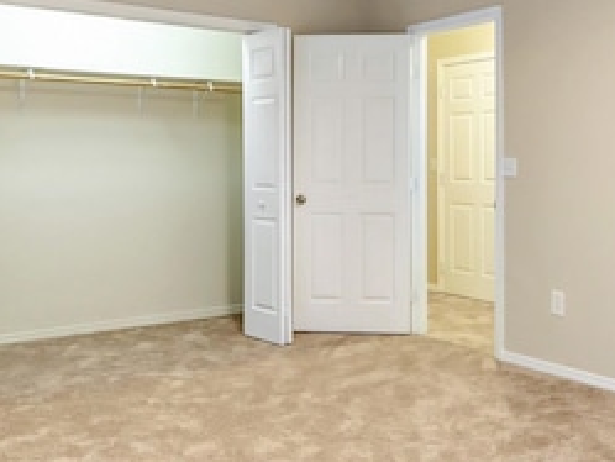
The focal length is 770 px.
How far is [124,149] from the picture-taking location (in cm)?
565

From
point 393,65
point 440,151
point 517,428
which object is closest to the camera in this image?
point 517,428

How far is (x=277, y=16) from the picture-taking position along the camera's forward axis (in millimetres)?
5167

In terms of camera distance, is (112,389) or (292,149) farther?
(292,149)

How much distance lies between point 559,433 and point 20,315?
144 inches

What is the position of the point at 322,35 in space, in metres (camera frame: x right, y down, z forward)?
(0.11, -1.31, 5.12)

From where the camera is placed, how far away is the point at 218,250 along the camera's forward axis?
602 cm

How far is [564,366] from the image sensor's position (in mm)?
3983

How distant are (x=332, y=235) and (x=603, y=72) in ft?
7.32

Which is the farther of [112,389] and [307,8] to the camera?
[307,8]

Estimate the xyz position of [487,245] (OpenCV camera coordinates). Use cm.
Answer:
(151, 12, 628)

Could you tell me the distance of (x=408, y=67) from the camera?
496cm

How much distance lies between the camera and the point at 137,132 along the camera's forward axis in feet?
18.6

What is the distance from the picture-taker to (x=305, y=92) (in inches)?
204

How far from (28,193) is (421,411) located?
3.11m

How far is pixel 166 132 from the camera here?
5774mm

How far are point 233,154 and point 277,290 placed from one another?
4.62 feet

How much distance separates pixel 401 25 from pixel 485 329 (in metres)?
2.16

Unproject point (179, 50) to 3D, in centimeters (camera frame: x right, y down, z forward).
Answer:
(-89, -131, 572)

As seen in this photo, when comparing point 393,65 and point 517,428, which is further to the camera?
point 393,65

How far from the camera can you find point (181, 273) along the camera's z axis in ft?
19.4

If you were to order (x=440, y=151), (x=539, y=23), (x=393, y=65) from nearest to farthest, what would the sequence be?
(x=539, y=23), (x=393, y=65), (x=440, y=151)

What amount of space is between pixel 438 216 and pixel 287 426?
143 inches
